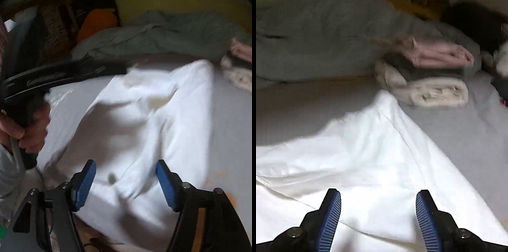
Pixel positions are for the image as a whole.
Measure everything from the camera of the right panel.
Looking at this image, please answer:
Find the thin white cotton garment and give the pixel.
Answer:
[364, 153]

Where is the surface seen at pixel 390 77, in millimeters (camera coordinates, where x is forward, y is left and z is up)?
(420, -18, 103)

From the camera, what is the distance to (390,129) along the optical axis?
252 mm

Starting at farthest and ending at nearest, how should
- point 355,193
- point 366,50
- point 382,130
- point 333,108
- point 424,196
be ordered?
point 366,50
point 333,108
point 382,130
point 355,193
point 424,196

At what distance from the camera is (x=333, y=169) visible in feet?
0.724

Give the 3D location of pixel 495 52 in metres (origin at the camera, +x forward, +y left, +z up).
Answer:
(0.588, -0.394, 0.264)

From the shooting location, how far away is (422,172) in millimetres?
206

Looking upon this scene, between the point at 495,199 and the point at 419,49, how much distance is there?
0.289m

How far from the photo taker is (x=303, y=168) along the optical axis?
0.744 ft

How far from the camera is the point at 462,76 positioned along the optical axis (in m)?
0.422

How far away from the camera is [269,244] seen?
0.216 ft

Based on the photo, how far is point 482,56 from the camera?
643 mm

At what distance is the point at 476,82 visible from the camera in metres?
0.524

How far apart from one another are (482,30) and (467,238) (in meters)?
0.776

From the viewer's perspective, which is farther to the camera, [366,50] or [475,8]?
[475,8]

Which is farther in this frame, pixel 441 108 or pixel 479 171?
pixel 441 108

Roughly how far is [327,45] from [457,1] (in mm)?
871

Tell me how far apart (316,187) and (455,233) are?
16.1 centimetres
